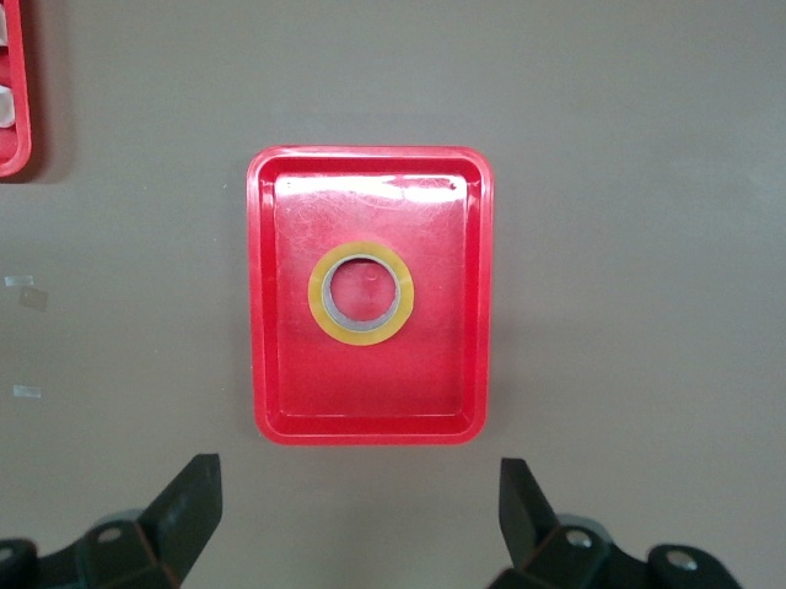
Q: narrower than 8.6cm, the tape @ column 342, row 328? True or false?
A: false
